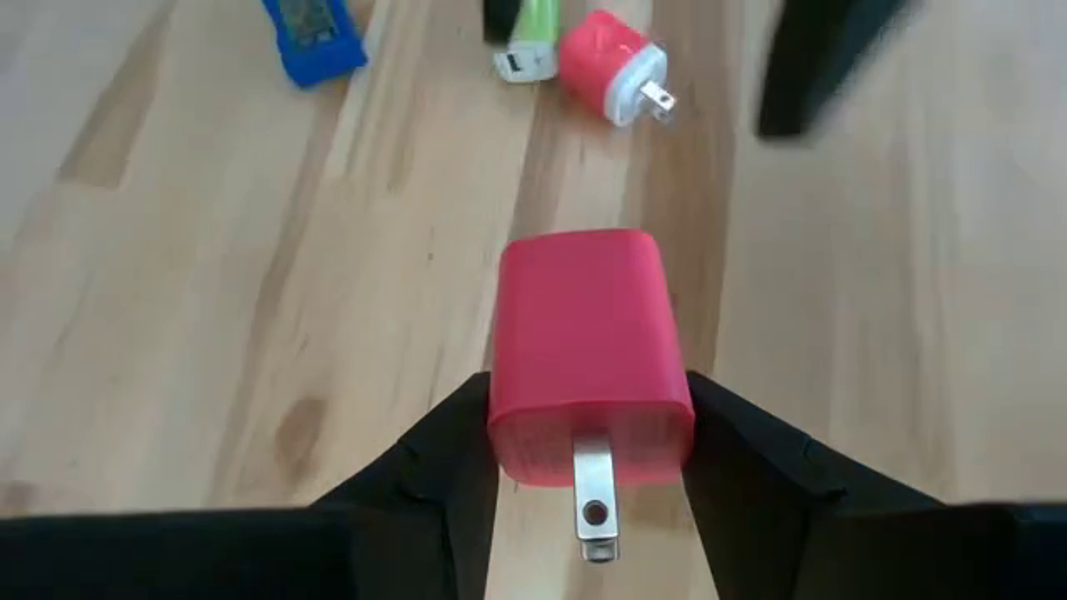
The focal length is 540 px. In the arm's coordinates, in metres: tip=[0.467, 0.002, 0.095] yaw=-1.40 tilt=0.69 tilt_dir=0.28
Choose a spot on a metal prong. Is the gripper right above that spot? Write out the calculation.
Metal prong: at (594, 474)
Where the gripper would land: (596, 391)
Error right in the image ≈ -0.001 m
Error up in the image ≈ -0.016 m
Image right, in the arm's axes = (cos(yaw), sin(yaw)) = (cos(-1.40), sin(-1.40)) = (0.170, -0.985)
Image up, in the arm's axes = (-sin(yaw), cos(yaw)) = (0.985, 0.170)
Move = error right × image right + error up × image up = -0.001 × (0.170, -0.985) + (-0.016) × (0.985, 0.170) = (-0.016, -0.002) m
Goal = tip + move = (0.467, 0.002) + (-0.016, -0.002) = (0.451, 0.000) m
Distance to move = √((-0.016)² + (-0.002)²) = 0.016 m
Lined up (within 0.02 m)? 0.016 < 0.02, so yes
